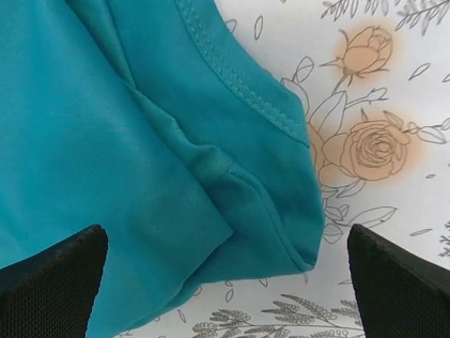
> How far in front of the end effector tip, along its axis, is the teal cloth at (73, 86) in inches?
1.8 inches
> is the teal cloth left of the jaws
yep
